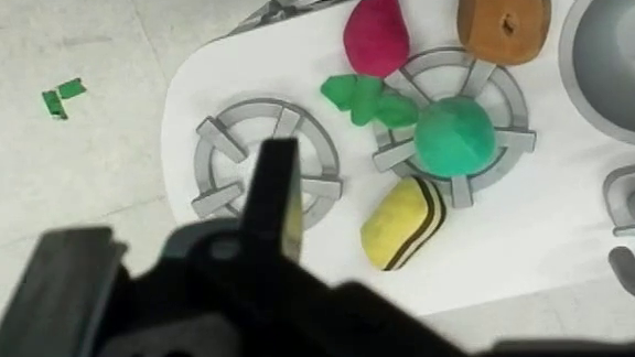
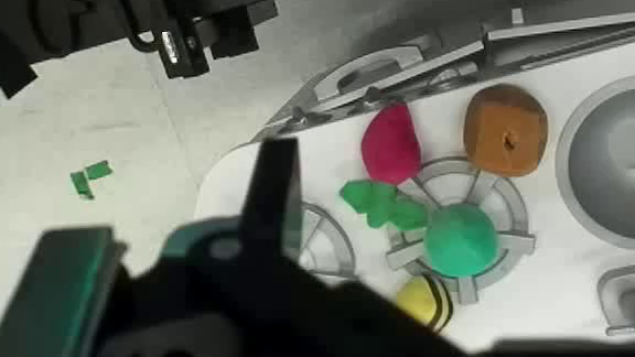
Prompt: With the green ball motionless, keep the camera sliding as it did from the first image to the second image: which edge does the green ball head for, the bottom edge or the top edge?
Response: the bottom edge

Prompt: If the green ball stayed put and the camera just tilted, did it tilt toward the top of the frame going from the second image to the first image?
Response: no

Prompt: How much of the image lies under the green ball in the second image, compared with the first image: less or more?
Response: less

